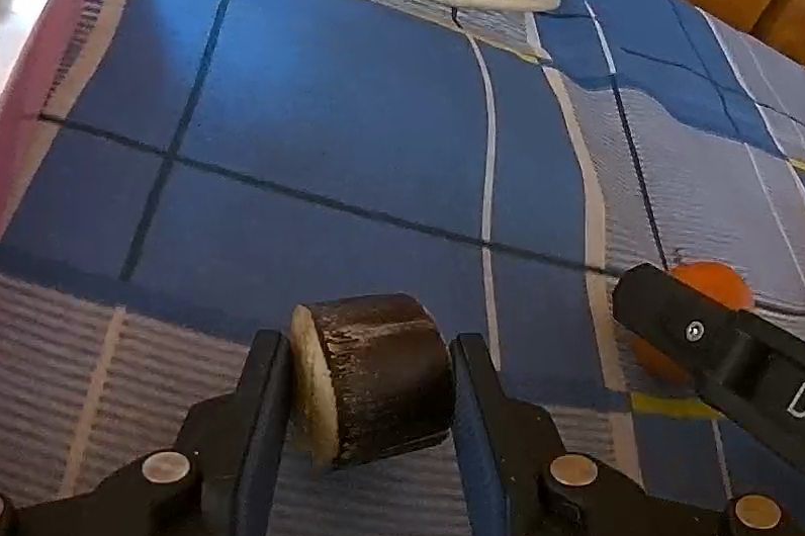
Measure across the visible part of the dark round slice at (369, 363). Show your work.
True size ~ 3.1 cm
Edge pixels: (360, 297), (382, 458)
Size in pixels = sqrt((382 - 360)**2 + (458 - 297)**2) = 162 px
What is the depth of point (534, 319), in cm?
17.1
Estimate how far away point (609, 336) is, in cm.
17.5
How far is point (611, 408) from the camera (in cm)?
15.7
